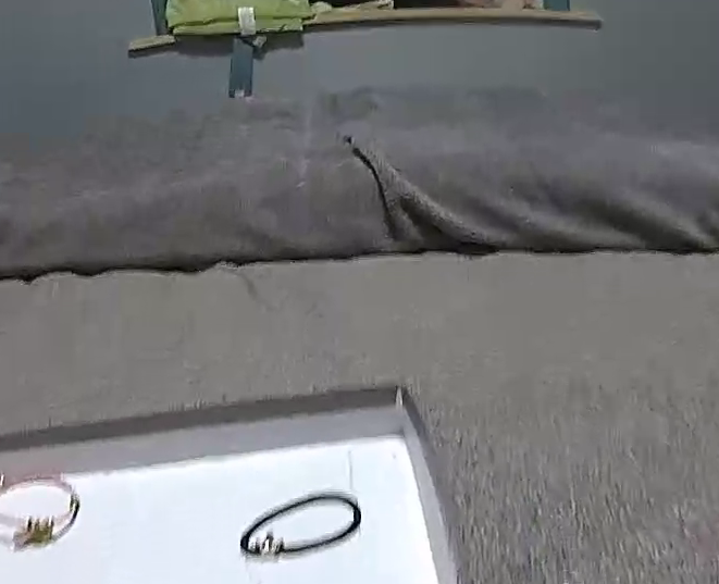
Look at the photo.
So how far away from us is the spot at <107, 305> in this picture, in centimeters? 68.1 cm
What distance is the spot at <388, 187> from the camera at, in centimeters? 74.8 cm
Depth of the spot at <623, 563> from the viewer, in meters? 0.275 m
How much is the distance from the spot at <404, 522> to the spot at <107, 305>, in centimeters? 47.7 cm
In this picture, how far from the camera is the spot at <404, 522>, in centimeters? 31.7 cm
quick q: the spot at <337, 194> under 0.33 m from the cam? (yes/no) No
